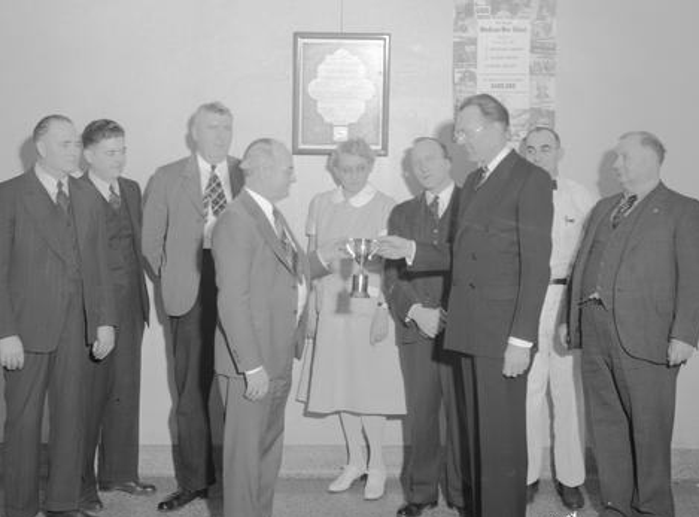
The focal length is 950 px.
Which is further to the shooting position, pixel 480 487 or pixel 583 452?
pixel 583 452

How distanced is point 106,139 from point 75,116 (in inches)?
25.3

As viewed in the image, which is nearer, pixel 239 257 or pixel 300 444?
pixel 239 257

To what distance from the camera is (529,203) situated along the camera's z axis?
3.28 meters

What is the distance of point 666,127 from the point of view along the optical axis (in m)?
4.85

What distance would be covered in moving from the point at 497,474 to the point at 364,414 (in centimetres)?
123

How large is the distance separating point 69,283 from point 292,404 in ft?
4.93

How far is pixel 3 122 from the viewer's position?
4745 millimetres

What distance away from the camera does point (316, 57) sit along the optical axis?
15.6 feet

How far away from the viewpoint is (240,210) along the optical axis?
323 cm

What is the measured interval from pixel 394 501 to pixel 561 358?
40.3 inches

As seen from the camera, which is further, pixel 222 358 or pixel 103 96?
pixel 103 96

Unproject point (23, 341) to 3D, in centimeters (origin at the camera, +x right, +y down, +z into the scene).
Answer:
(-129, 33, 374)

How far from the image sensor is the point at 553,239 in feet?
14.3

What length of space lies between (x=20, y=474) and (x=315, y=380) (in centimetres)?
140

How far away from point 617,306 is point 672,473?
5.04ft

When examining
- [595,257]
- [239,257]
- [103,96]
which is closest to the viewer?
[239,257]

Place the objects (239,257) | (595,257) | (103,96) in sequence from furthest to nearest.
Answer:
(103,96) > (595,257) > (239,257)

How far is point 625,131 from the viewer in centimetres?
483

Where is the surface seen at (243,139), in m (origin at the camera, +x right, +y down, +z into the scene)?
(-0.54, -0.60, 4.80)

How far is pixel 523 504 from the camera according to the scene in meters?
3.41

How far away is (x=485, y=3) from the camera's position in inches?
188

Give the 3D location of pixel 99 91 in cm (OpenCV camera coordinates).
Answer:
(-126, -84, 477)
